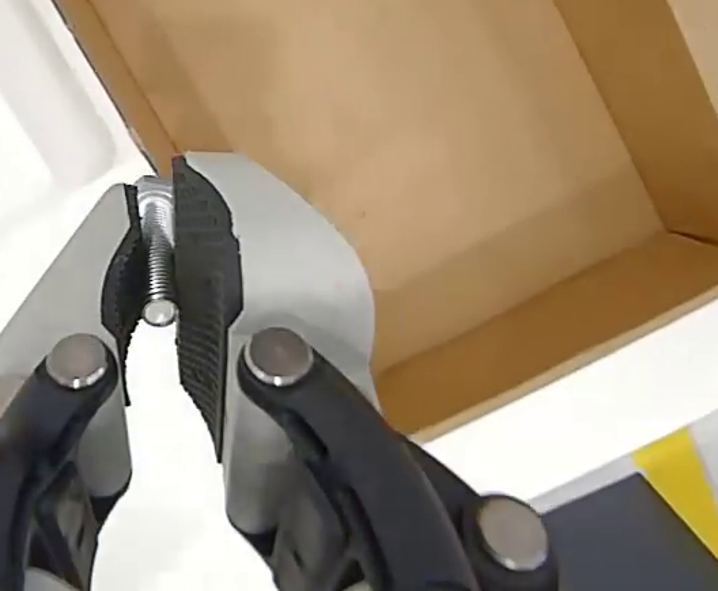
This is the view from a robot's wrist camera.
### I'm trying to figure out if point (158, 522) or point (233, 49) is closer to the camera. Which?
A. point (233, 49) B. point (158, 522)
A. point (233, 49)

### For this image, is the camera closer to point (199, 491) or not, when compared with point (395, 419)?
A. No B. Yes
A. No

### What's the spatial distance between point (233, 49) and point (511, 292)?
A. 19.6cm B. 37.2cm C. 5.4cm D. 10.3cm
A. 19.6cm

